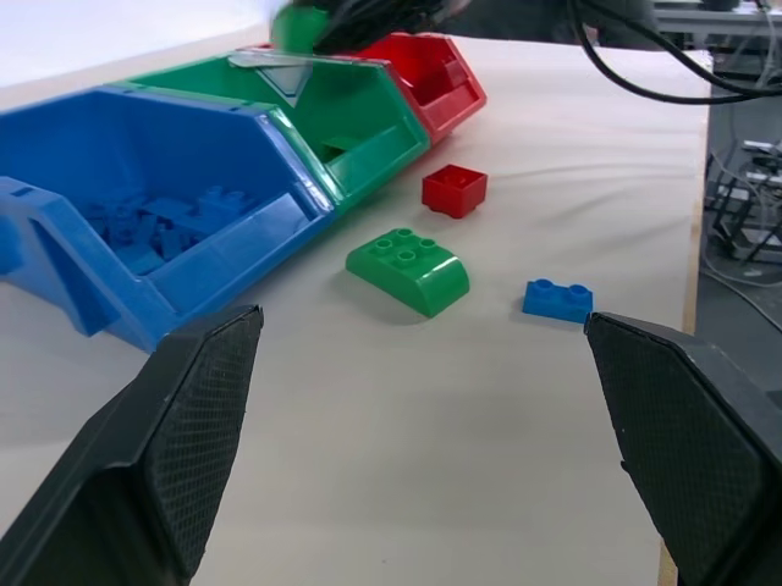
The small blue block at (568, 304) — how long is it (mm)?

31

What's the minimum gripper opening that fits around the green brick at (403, 263) (mm)?

36

Roughly how long would you say the green brick at (403, 263) is (mm)?

55

What's the camera's distance to the small blue block at (568, 304) (mm)?

228

